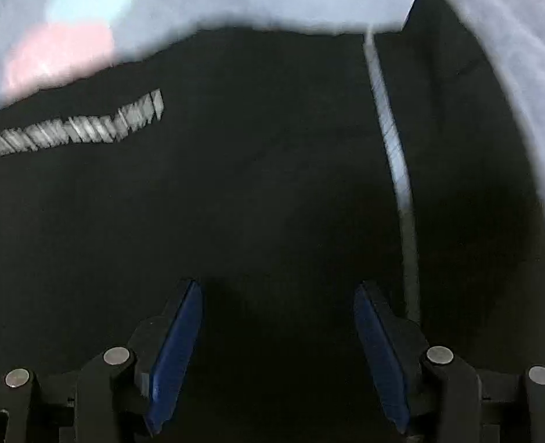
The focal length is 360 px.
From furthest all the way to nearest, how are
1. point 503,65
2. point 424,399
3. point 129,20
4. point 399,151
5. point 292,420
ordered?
point 129,20, point 503,65, point 399,151, point 292,420, point 424,399

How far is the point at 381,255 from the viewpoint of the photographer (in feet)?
0.445

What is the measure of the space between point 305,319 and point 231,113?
10.0 cm

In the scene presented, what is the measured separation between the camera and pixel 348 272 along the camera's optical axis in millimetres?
137

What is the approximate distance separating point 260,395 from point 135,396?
0.236ft

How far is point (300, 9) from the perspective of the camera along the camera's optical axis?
0.234 metres

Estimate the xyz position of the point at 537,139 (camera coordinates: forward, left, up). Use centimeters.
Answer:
(17.2, -16.5, 4.8)

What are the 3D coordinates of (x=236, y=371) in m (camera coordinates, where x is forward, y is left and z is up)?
(0.133, 0.014, -0.060)

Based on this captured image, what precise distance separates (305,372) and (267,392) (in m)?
0.017

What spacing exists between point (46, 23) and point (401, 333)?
18.06 inches

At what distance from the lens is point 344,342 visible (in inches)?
5.13

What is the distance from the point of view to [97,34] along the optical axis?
0.927ft

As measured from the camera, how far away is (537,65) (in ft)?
0.590

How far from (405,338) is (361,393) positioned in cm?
5.5

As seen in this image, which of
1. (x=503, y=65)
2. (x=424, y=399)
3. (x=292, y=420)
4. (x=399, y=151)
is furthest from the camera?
(x=503, y=65)

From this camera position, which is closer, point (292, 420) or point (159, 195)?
point (292, 420)

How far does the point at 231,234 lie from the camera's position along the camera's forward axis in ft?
0.483

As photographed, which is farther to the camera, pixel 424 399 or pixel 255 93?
pixel 255 93

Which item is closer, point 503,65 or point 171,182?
point 171,182

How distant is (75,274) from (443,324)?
0.532 feet

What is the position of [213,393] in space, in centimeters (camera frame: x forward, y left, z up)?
(13.1, 2.4, -7.0)

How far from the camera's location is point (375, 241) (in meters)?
0.138

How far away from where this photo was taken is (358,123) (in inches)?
6.05
